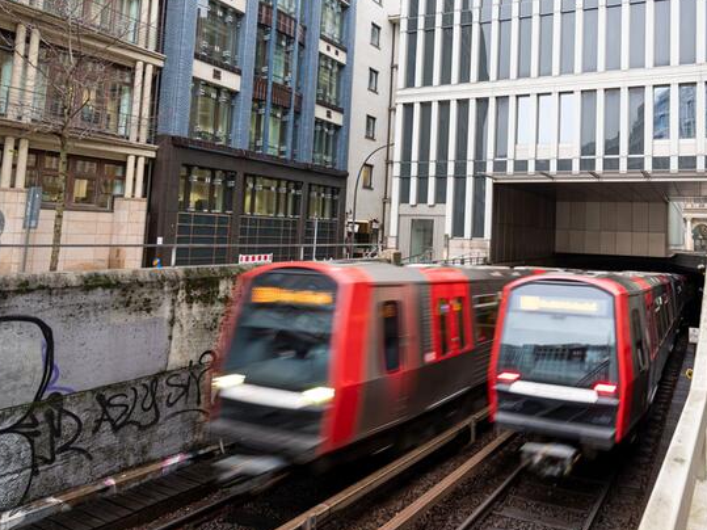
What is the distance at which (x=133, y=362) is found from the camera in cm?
924

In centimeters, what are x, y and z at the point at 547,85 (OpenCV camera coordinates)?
(1089, -993, 2807)

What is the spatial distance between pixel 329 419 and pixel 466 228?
24.2 metres

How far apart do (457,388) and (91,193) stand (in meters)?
20.7

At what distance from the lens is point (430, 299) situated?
8.14 m

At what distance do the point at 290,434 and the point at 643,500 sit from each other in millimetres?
4689

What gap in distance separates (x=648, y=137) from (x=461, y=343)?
22496 millimetres

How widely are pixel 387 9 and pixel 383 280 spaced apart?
39.7 metres

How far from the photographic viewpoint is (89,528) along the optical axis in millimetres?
7185

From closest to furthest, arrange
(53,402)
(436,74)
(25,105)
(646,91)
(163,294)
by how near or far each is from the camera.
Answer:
(53,402)
(163,294)
(25,105)
(646,91)
(436,74)

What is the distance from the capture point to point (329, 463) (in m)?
6.43

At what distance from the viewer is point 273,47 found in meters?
30.8

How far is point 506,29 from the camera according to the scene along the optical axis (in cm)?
2993

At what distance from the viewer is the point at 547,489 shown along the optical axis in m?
6.85

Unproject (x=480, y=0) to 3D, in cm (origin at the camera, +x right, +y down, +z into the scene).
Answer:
(772, -1561, 3080)

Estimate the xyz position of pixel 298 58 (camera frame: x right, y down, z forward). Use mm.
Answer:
(-2987, -12330, 32821)

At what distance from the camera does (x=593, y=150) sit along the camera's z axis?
2667 cm

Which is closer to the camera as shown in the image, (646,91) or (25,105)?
(25,105)

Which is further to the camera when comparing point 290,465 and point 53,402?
point 53,402

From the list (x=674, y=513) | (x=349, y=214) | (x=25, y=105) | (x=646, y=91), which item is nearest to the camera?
(x=674, y=513)

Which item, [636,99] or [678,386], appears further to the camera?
[636,99]

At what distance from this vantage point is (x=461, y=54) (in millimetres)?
31067

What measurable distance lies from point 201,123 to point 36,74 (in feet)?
23.1
